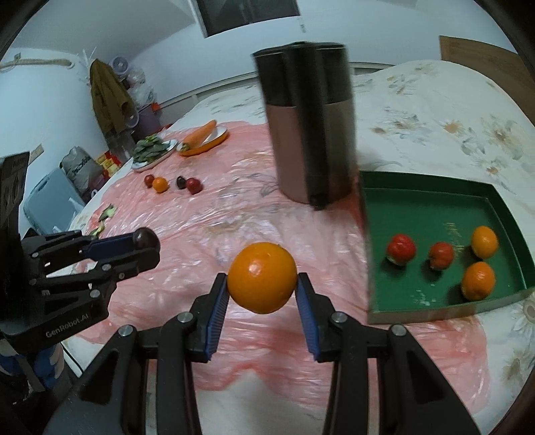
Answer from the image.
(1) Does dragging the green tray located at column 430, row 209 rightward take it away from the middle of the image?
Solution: Yes.
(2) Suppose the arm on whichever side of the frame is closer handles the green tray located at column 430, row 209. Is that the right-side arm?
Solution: Yes.
